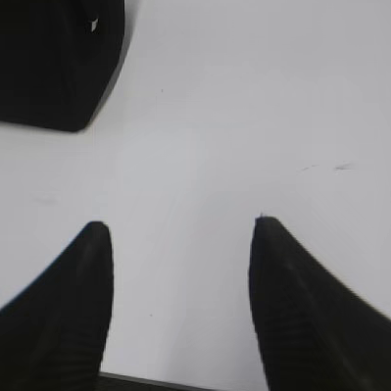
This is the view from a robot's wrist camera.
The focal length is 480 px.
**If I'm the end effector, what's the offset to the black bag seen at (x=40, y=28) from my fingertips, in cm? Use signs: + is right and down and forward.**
(-9.7, -1.4, 25.6)

